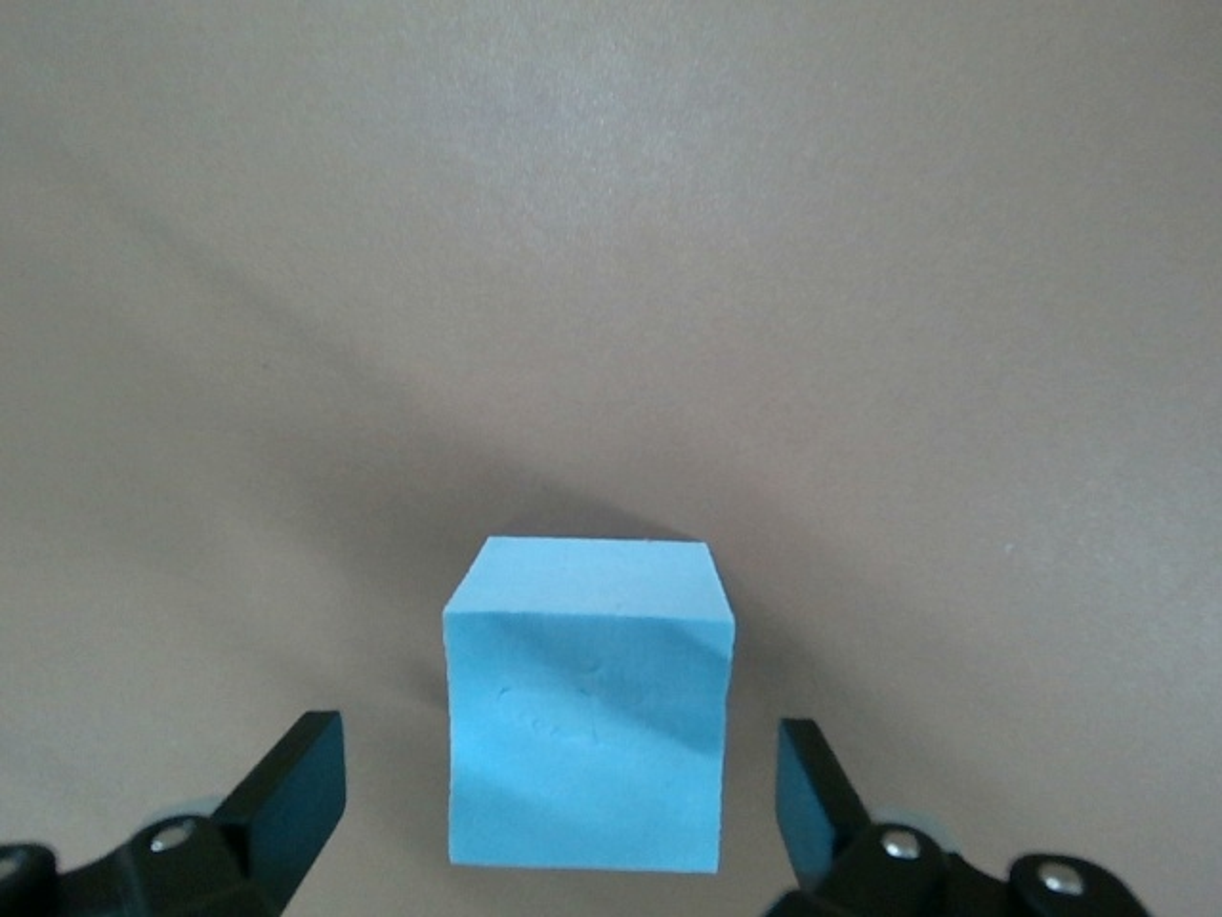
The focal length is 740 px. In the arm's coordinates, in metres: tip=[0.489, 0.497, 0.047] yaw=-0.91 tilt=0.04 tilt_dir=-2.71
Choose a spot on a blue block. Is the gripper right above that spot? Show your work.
Blue block: at (587, 648)
Going straight down, the gripper lands at: (567, 730)
Offset right in the picture ≈ 0.005 m
Offset up in the picture ≈ 0.023 m
Picture right, in the arm's axes = (cos(yaw), sin(yaw)) = (cos(-0.91), sin(-0.91)) = (0.614, -0.790)
Picture up, in the arm's axes = (-sin(yaw), cos(yaw)) = (0.790, 0.614)
Move = offset right × picture right + offset up × picture up = 0.005 × (0.614, -0.790) + 0.023 × (0.790, 0.614) = (0.021, 0.010) m
New position = tip + move = (0.489, 0.497) + (0.021, 0.010) = (0.510, 0.507) m
Distance to move = √(0.021² + 0.010²) = 0.023 m
Lined up (within 0.02 m)? 0.023 ≥ 0.02, so no
